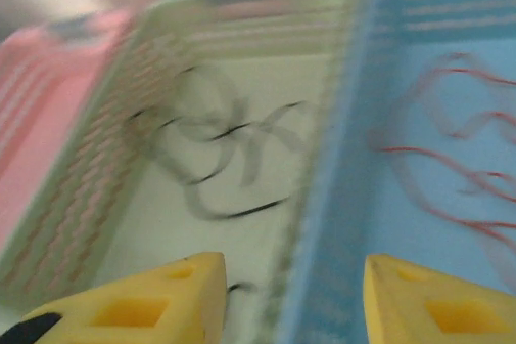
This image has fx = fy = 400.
For the fingertips to be even with the green basket at (301, 67), the arm must advance 29 cm.
